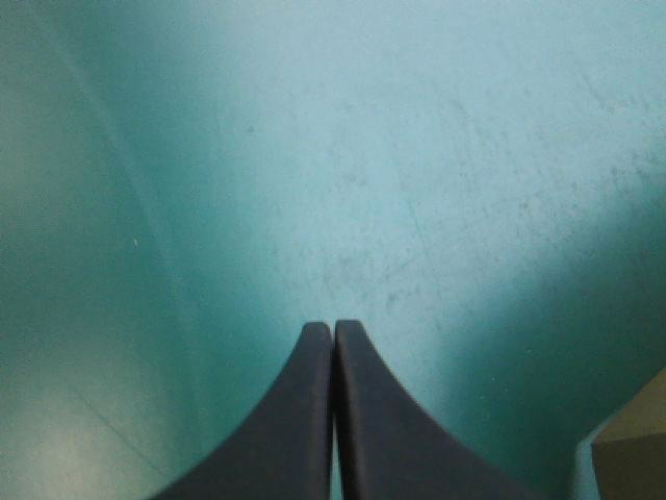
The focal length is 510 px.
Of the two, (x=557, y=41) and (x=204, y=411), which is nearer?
(x=204, y=411)

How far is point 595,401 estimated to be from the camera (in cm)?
32.5

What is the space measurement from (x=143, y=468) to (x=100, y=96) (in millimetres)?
226

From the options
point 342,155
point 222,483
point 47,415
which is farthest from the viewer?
point 342,155

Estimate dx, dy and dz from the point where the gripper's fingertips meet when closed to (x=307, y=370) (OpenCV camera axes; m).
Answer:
(-0.005, -0.005, -0.028)

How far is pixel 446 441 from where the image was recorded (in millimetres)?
71

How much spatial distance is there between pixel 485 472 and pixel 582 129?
1.167 ft

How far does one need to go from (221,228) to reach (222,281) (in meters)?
0.033

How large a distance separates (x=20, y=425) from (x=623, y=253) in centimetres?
38.3

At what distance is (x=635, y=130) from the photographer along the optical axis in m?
0.369

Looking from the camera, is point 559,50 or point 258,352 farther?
point 559,50

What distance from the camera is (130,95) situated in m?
0.335

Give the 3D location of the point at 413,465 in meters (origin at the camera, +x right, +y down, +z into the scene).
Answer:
(0.011, 0.030, 0.065)

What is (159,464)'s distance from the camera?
11.41 inches

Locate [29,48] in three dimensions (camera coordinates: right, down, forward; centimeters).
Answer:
(-19.2, -11.3, 33.5)

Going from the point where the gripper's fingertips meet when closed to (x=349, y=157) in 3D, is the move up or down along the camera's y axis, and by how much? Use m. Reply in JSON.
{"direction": "up", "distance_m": 0.076}

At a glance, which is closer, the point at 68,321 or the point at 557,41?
the point at 68,321

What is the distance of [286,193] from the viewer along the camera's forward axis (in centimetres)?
33.2

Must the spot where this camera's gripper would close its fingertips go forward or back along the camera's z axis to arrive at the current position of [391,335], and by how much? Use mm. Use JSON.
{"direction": "forward", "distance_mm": 200}

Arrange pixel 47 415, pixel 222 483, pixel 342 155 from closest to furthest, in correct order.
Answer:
pixel 222 483 < pixel 47 415 < pixel 342 155

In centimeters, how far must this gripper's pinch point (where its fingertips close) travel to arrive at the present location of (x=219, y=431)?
20.7

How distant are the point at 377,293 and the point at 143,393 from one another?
0.149 metres

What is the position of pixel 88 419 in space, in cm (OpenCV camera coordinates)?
(-13.4, 10.9, 29.1)

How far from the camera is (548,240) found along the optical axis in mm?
345

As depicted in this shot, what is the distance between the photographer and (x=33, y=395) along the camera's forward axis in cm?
29.0

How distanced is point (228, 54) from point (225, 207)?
0.351 ft

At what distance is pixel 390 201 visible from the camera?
0.339 metres
